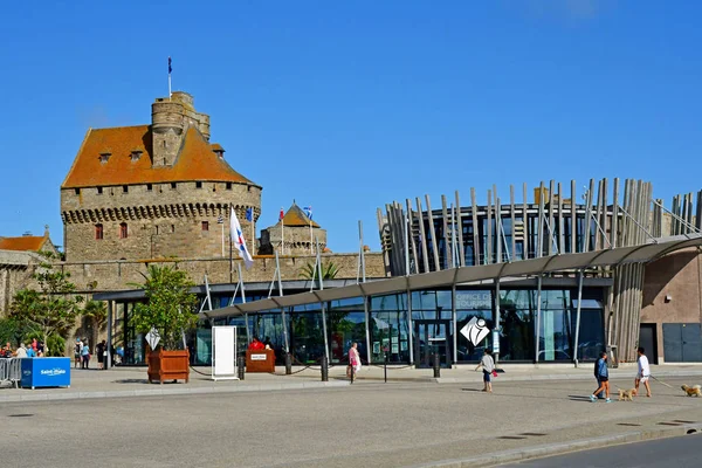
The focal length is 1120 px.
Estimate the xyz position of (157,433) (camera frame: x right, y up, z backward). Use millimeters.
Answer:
(-3113, -3207, -18031)

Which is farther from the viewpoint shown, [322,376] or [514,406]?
[322,376]

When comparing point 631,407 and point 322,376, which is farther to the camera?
point 322,376

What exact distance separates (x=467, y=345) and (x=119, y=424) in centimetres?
2430

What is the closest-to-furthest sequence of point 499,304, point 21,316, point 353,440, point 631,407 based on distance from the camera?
point 353,440, point 631,407, point 499,304, point 21,316

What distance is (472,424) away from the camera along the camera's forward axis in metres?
19.8

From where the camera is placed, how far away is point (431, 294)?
42531mm

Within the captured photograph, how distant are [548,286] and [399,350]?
6242 mm

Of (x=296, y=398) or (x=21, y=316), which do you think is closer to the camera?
(x=296, y=398)

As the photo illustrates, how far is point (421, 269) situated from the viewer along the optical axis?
153ft

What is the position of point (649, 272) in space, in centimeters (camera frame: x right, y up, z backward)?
(1249, -159, -4688)

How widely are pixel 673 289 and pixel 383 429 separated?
31.0m

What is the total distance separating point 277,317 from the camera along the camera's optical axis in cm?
4538

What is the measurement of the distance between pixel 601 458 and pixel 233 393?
15.7 m

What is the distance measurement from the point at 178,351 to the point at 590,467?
21420 millimetres

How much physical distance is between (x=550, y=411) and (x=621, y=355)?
2266cm

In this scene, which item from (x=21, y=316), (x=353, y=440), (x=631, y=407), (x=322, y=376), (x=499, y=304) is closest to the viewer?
(x=353, y=440)

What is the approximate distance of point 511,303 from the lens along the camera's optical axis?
4309 cm

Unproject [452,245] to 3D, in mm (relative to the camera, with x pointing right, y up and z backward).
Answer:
(4069, -447, -45094)

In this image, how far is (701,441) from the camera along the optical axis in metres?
16.9

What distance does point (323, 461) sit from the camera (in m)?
14.1

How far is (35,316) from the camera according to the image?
7462cm

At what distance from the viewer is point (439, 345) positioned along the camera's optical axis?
4259 cm
